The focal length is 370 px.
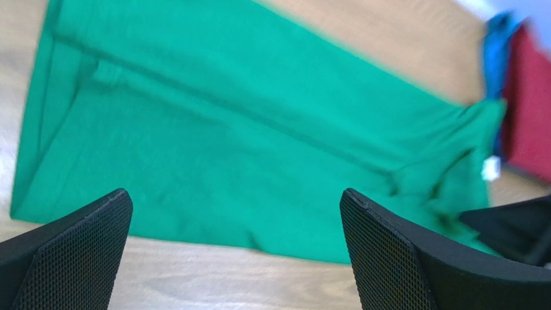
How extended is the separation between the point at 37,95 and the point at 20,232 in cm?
9.5

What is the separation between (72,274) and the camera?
97 mm

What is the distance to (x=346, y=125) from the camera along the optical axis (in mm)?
419

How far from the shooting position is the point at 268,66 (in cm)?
36.6

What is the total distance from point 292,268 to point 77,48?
0.873 feet

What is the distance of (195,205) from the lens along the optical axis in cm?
30.5

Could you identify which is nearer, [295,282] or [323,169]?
[295,282]

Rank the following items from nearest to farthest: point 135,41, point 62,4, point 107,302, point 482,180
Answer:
point 107,302 → point 62,4 → point 135,41 → point 482,180

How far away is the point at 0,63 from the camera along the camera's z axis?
23.6 cm

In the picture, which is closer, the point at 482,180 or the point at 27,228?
the point at 27,228

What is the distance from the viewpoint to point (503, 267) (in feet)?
0.243

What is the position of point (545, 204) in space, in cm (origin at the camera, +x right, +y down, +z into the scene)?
(25.6, 4.7, 36.8)

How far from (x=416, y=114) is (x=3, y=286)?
0.499 meters

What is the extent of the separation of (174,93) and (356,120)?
217 mm

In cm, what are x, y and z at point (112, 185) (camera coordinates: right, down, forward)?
(-12.3, 2.3, 27.0)

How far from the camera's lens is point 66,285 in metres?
0.094

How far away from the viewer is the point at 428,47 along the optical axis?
0.539 metres

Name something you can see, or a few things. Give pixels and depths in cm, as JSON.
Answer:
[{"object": "green t-shirt", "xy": [225, 139], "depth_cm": 32.9}]
